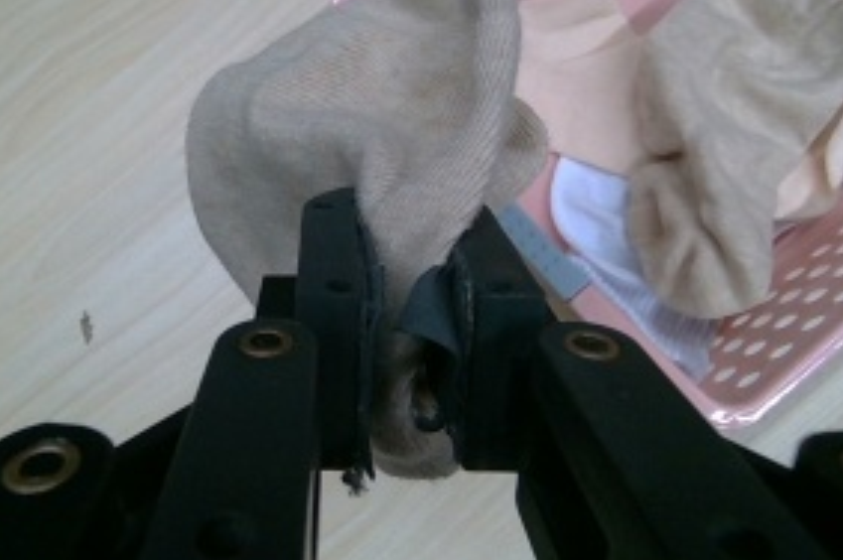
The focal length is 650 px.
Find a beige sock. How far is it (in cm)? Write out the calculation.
Position in the image: (752, 52)
Edge pixels: (641, 95), (797, 163)
Apparent size = √((797 - 641)² + (163 - 95)²) = 170 px
Actual size ≈ 7.0 cm
Distance from the camera = focal length · actual size / apparent size = 650 · 7.0 / 170 = 26.8 cm
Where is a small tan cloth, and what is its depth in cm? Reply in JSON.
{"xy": [373, 108], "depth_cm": 12.6}
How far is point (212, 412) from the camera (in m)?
0.062
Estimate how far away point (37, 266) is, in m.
0.338
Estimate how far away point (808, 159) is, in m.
0.277
